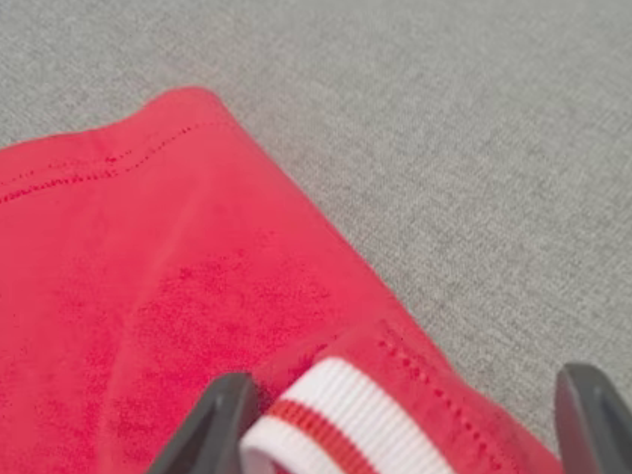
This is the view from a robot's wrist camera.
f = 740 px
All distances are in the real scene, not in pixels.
The vector from pixel [320, 163] to pixel [337, 88] has a length of 0.029 meters.
Comparing how far pixel [97, 2] and pixel [320, 163] are from the camera, the farther is pixel [97, 2].
The depth of pixel [433, 209] is 0.199 meters.
For pixel [359, 26] versus pixel [525, 252], the deeper object is pixel [359, 26].
In this photo, of pixel [275, 292] and pixel [337, 88], the one closer to the camera is pixel [275, 292].
The 3D distance between pixel [97, 2] and pixel [359, 26] comes to 0.100 meters.
